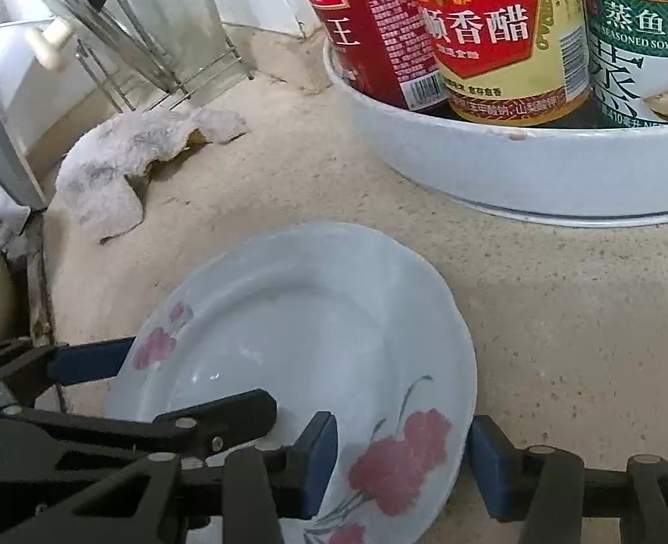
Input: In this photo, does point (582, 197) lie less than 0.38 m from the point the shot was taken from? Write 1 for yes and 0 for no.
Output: 1
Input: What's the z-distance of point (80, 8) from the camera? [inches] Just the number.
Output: 11
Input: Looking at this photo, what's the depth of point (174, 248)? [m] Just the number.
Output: 0.31
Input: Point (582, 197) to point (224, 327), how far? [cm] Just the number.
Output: 17
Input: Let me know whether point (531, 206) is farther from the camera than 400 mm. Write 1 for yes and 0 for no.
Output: 0
